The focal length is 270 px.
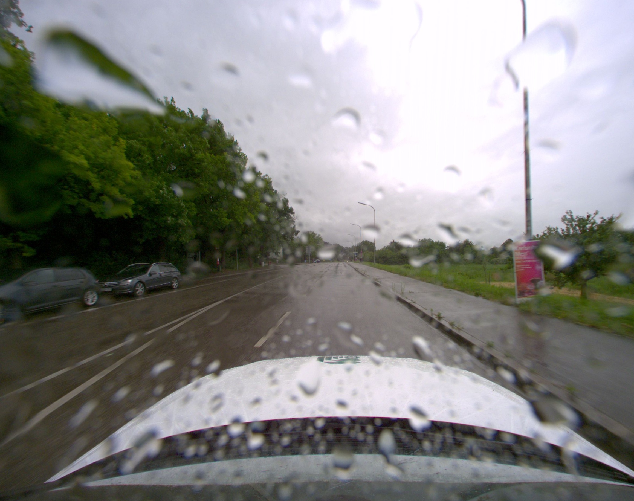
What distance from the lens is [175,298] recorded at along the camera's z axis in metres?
10.6

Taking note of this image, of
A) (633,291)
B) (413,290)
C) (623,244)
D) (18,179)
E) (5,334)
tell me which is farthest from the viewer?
(633,291)

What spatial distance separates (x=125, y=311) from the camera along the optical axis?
8.39 metres

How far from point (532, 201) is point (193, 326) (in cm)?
879

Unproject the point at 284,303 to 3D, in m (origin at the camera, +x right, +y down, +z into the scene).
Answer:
(-1.08, 1.75, 8.93)

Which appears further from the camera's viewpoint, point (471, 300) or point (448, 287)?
point (448, 287)

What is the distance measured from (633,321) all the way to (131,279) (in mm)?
15345

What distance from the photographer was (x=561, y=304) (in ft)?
18.0

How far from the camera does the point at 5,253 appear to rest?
50.1 ft

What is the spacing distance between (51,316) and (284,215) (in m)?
46.6

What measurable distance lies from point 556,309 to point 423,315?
9.17 ft

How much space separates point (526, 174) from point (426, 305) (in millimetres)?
4215

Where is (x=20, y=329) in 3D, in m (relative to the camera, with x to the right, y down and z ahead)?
(-6.68, 1.78, 6.44)

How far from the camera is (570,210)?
18035 mm

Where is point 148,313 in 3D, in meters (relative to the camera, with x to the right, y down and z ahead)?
(-4.77, 1.79, 7.86)

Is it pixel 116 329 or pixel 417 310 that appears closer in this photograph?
pixel 116 329

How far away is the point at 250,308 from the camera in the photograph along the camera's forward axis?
8067mm

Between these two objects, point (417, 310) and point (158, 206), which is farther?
point (158, 206)

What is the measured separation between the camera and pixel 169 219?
15.8 metres

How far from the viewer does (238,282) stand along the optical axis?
56.5 feet

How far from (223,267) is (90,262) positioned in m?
16.8

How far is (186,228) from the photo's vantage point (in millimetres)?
17790

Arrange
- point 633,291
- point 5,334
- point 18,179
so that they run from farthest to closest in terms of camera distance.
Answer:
point 633,291 > point 18,179 > point 5,334
